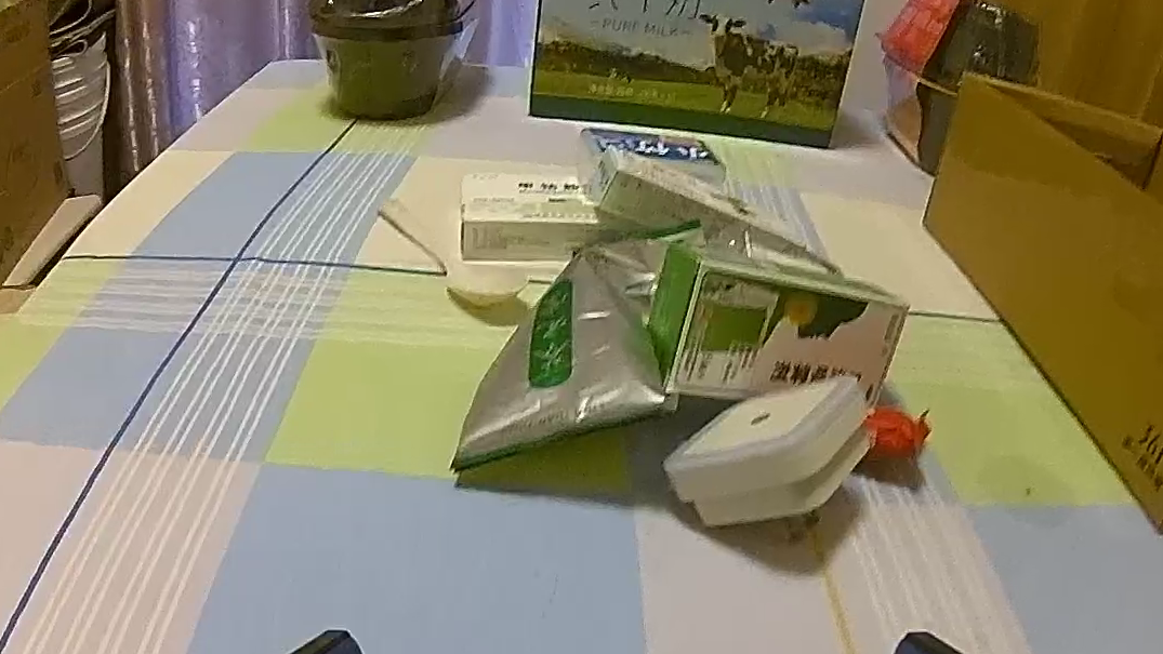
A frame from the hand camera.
Let me know the depth of the flat white box at pixel (527, 216). Give it in centimeters. Leave out the unit.
Answer: 44.2
Which is nearer in depth, the blue-topped box at pixel (649, 145) or the pure milk gift case at pixel (700, 38)?
Answer: blue-topped box
closer to camera: the dark wrapped pot at pixel (392, 27) or the white plug adapter at pixel (770, 454)?
Answer: white plug adapter
Distance of the silver foil pouch at pixel (565, 362) from the lens? Give it in centimeters. Leave out the unit.
Answer: 31.2
Which one's further back, the worktop at pixel (137, 535) or the white plastic spoon at pixel (473, 281)?
Answer: white plastic spoon
